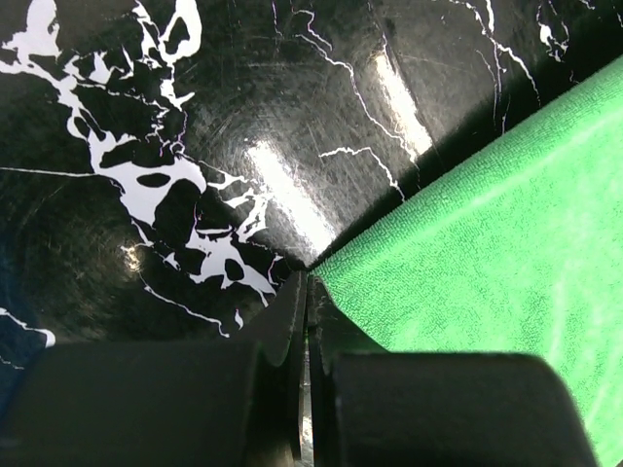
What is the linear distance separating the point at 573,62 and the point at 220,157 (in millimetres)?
162

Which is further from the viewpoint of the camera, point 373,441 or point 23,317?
point 23,317

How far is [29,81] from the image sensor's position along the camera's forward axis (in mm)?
108

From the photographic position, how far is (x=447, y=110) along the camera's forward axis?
15.5 cm

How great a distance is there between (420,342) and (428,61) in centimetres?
12.1

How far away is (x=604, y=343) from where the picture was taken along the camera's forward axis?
0.220 m

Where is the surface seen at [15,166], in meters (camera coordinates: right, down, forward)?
(-0.089, -0.021, 0.113)

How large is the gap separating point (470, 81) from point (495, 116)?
2.1 centimetres

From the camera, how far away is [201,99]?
0.407 feet

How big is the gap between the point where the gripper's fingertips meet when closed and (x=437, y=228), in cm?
5.8

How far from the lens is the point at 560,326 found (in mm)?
204

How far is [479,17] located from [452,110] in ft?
0.119

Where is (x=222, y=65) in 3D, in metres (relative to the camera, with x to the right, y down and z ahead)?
(-0.030, -0.056, 0.123)

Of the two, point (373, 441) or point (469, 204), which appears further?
point (469, 204)

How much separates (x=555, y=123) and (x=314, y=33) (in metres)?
0.101

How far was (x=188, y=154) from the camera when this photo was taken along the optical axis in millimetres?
127

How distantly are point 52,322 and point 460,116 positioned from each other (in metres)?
0.173

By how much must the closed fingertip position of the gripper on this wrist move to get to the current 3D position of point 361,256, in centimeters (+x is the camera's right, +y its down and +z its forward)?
(2.1, -1.2, 0.2)

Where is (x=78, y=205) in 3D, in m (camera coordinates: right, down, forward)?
(-0.075, -0.010, 0.121)

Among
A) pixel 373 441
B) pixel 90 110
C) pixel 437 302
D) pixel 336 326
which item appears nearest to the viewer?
pixel 373 441

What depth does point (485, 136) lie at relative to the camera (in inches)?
6.48

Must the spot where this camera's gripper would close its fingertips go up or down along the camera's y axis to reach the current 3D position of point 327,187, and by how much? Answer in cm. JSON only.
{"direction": "up", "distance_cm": 3.9}

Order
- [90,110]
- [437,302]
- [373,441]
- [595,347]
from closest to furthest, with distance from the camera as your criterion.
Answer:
[373,441]
[90,110]
[437,302]
[595,347]

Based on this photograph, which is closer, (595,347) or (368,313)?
(368,313)

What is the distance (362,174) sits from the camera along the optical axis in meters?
0.150

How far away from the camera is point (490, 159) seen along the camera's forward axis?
0.495 ft

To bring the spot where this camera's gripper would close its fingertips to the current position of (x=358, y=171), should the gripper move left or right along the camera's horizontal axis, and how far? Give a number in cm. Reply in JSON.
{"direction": "right", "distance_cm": 2.0}
